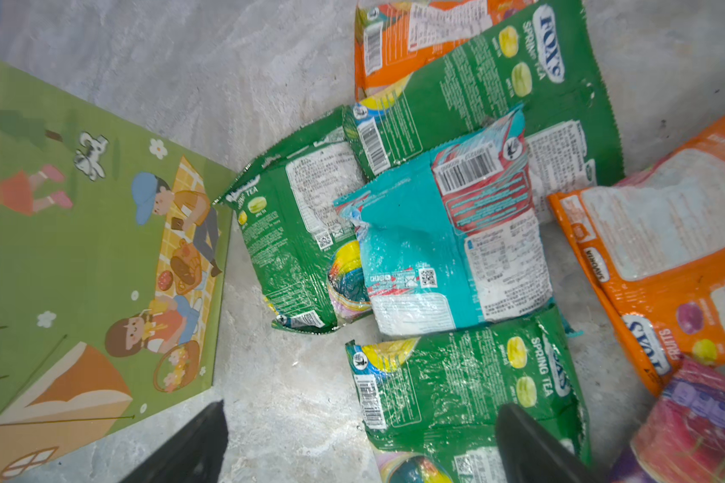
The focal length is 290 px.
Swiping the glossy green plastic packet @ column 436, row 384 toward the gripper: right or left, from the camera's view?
left
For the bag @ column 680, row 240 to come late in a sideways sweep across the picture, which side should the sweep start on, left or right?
left
